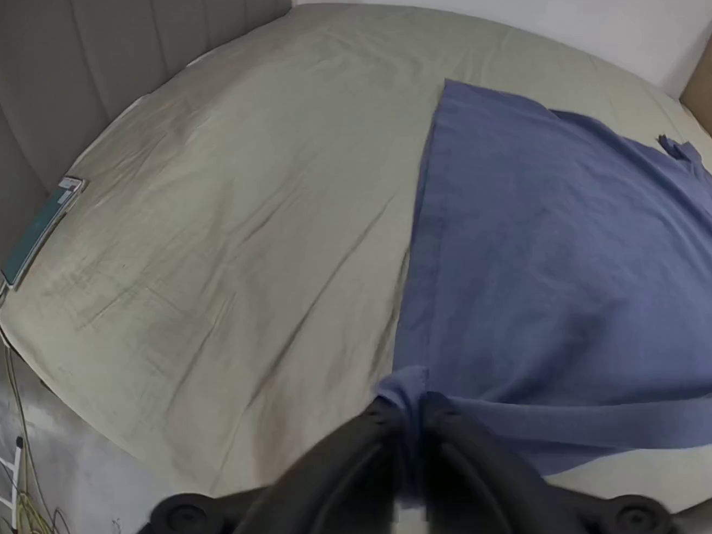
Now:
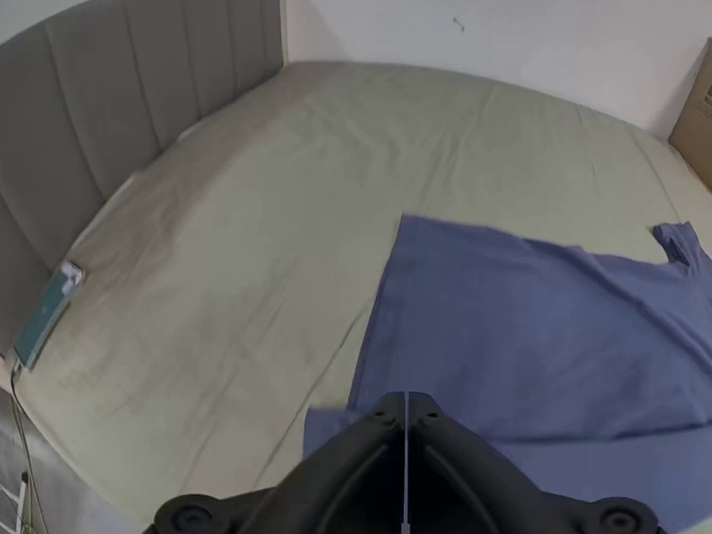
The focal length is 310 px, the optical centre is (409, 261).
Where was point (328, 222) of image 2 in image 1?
[355, 114]
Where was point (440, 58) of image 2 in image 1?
[452, 1]
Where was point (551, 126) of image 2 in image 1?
[566, 64]
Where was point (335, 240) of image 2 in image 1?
[364, 128]
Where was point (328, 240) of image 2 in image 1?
[357, 128]
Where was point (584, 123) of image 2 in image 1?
[598, 68]
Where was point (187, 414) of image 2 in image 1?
[191, 298]
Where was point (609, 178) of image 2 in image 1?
[626, 112]
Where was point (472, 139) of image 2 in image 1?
[492, 64]
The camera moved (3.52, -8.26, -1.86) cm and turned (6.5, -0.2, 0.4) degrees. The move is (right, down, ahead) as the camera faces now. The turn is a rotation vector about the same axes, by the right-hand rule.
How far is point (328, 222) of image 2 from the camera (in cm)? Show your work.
Same point in image 1: (355, 114)
Lens distortion: too large to triangulate
Depth ≈ 36.2 cm
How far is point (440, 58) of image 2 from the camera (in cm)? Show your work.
Same point in image 1: (452, 1)
Lens distortion: too large to triangulate
Depth ≈ 87.5 cm
